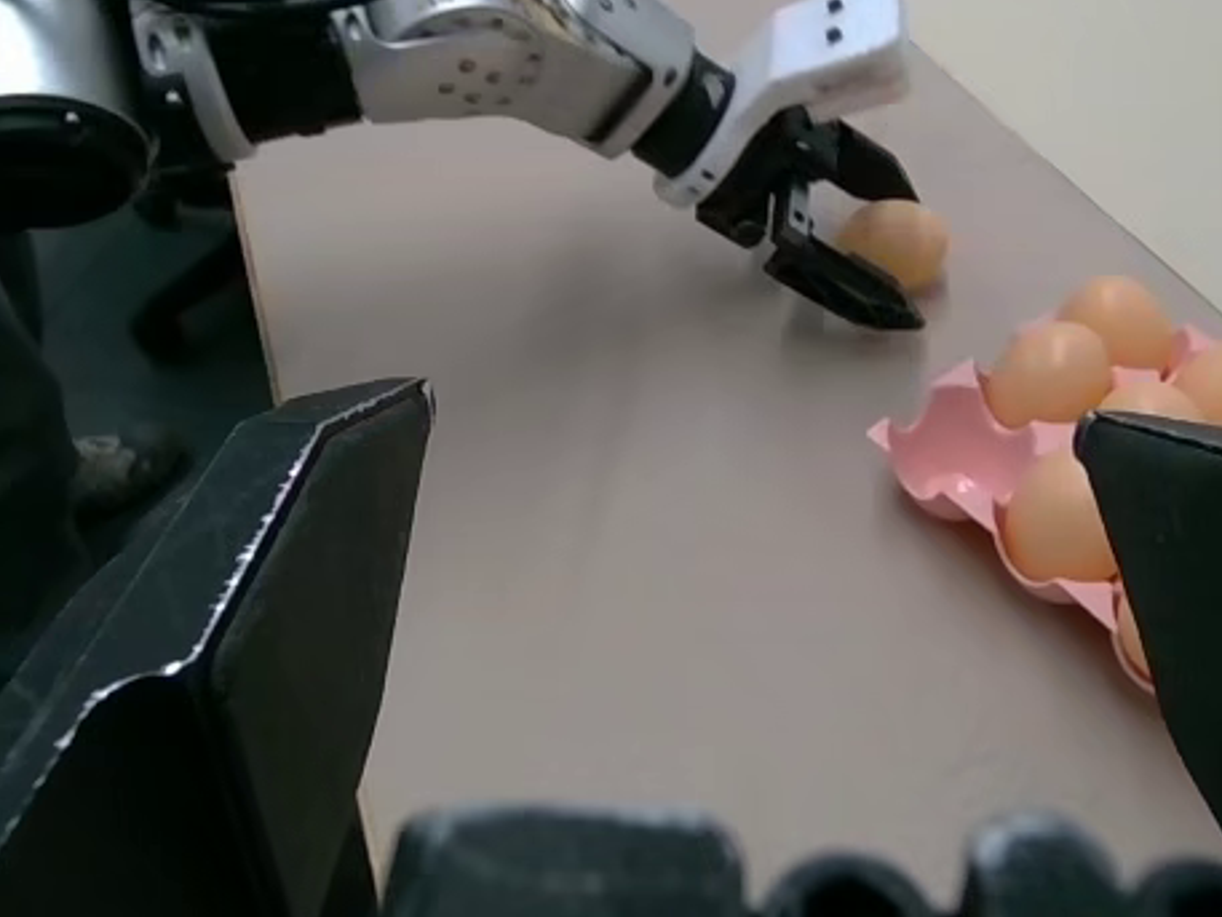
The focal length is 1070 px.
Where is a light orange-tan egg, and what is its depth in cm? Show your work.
Position in the image: (1119, 308)
Opposite edges: (1084, 287), (1169, 359)
Apparent size = sqrt((1169 - 1084)^2 + (359 - 287)^2) = 111 px
True size: about 4.0 cm
Depth = focal length * true size / apparent size = 1070 * 4.0 / 111 = 38.6 cm
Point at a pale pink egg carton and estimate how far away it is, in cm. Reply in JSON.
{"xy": [958, 461], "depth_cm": 36.9}
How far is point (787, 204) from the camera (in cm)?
40.7
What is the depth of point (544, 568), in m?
0.345
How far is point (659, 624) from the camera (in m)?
0.332
